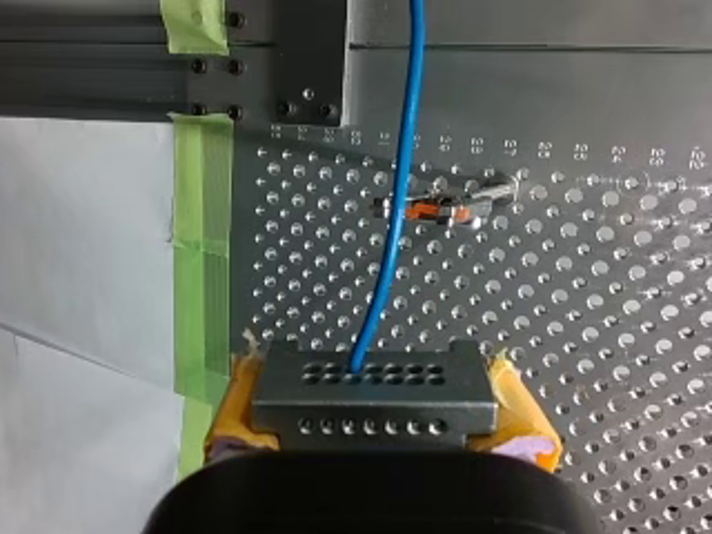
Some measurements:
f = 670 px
What depth does the camera see the spot at (243,352) at? Give it in m. Leave out the unit.
0.501
Depth reading at the metal connector at (374,386)? Give it in m. Leave out the unit.
0.115
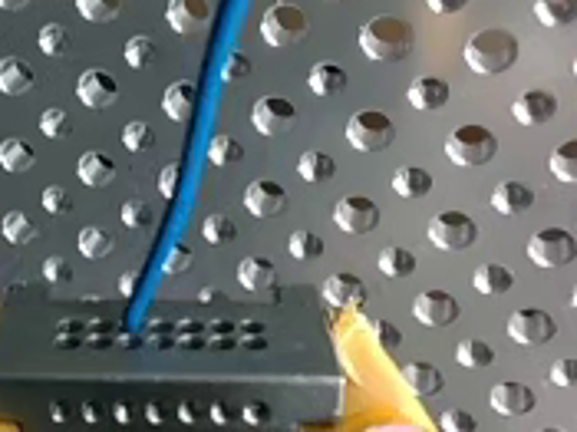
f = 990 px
What depth does the camera see the spot at (28,8) at? Give it in m. Leave out the unit.
0.210
Depth reading at the spot at (64,136)? Give it in m. Leave out the unit.
0.224
